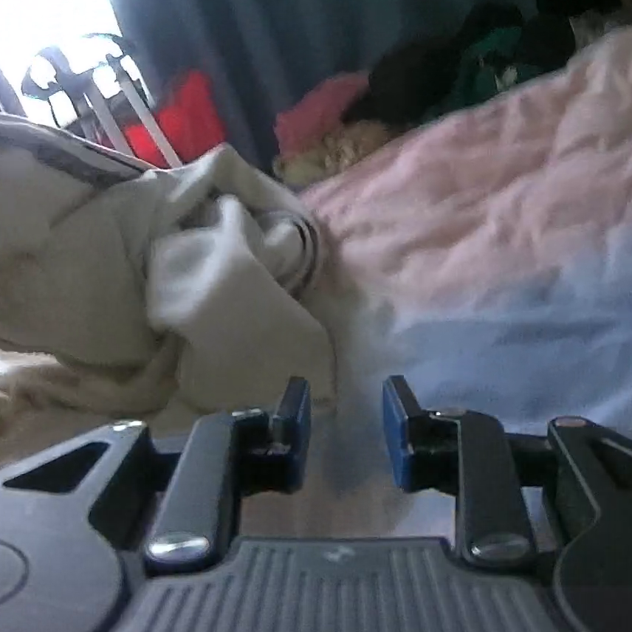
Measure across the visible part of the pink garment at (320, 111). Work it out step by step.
Real size ≈ 29.9 cm
Opposite edges: (278, 143), (367, 77)
Size in the image = √((367 - 278)² + (143 - 77)²) = 111 px
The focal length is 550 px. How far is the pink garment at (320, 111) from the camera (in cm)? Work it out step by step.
Depth = focal length × real size / size in the image = 550 × 29.9 / 111 = 148.2 cm
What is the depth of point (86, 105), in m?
1.077
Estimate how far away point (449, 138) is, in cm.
49.2
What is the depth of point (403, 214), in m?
0.441
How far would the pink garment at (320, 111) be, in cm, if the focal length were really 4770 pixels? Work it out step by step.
Depth = focal length × real size / size in the image = 4770 × 29.9 / 111 = 1284.9 cm
